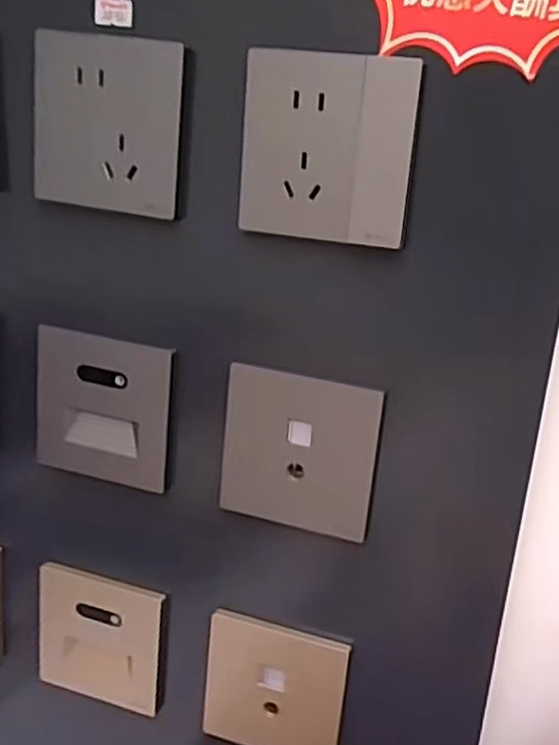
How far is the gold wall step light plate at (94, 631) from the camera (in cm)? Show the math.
Opposite edges: (41, 566), (153, 716)
Actual span ≈ 11.9 cm
Span in the image = √((153 − 41)² + (716 − 566)²) = 187 px
Focal length ≈ 690 px
Depth = focal length × actual span / span in the image = 690 × 11.9 / 187 = 43.9 cm
